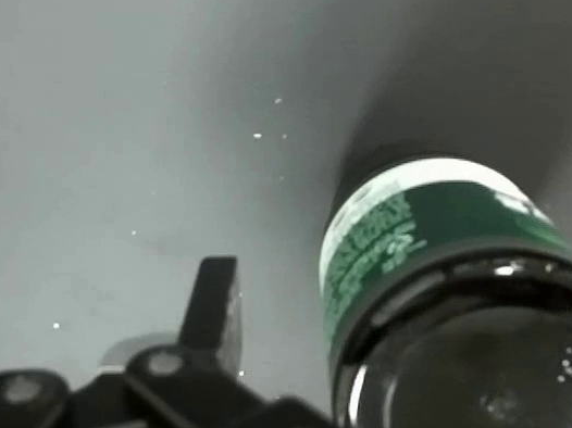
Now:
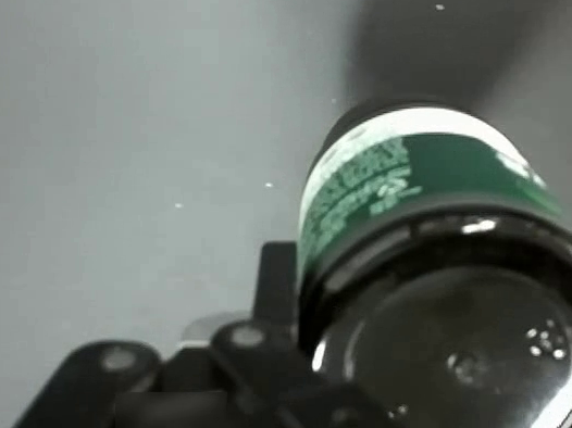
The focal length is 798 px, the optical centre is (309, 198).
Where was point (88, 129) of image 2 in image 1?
out of view
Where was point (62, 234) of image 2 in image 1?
out of view
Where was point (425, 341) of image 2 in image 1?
moved
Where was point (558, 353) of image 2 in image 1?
moved
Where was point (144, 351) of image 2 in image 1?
on the gripper
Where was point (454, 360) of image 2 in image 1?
moved
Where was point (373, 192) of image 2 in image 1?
moved
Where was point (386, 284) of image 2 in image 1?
moved
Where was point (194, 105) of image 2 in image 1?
out of view
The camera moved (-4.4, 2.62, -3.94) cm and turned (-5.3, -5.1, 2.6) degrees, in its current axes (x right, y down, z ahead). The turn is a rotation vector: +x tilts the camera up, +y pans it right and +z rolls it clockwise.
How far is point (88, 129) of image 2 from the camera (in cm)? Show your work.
Same point in image 1: out of view, so can't triangulate
Depth: about 31.5 cm
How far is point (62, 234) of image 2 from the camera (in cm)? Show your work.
Same point in image 1: out of view, so can't triangulate
Depth: about 33.3 cm
